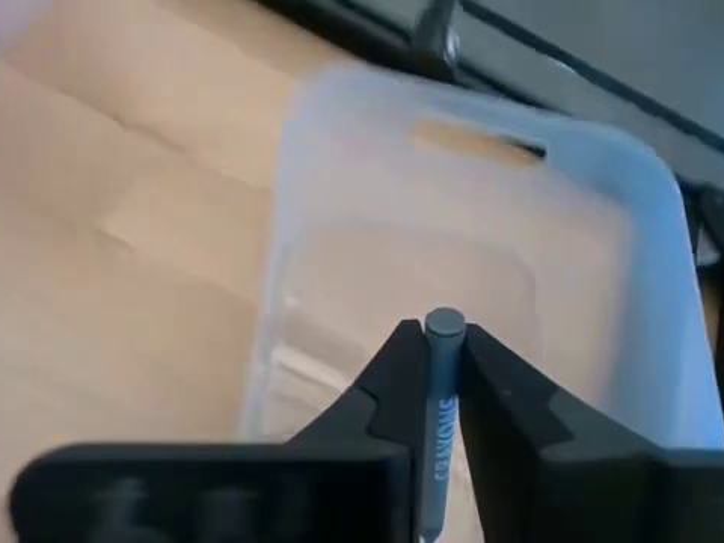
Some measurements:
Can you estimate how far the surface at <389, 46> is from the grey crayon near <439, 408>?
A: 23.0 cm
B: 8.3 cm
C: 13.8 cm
A
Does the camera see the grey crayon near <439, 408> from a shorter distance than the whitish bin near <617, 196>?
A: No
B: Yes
B
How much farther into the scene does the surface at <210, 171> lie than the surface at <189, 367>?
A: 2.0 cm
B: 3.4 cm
B
